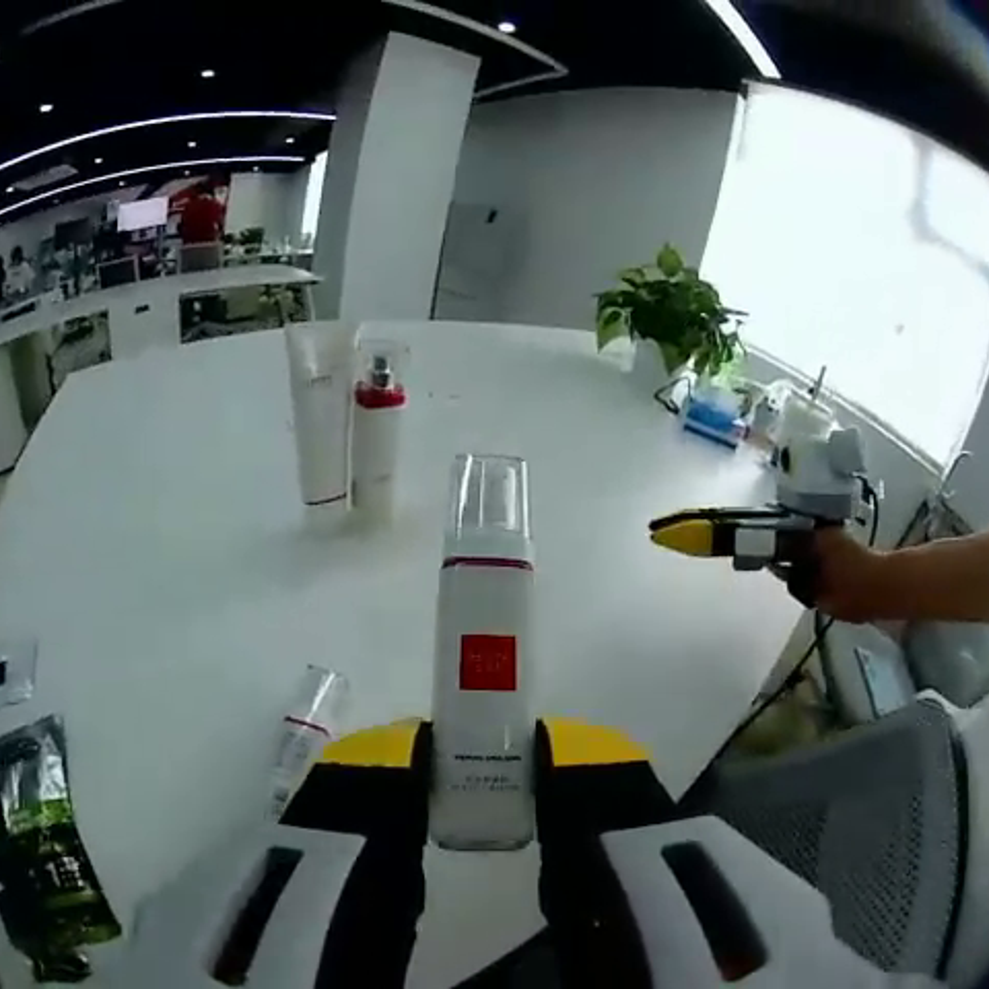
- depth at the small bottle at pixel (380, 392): 33 cm.
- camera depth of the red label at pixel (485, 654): 11 cm.
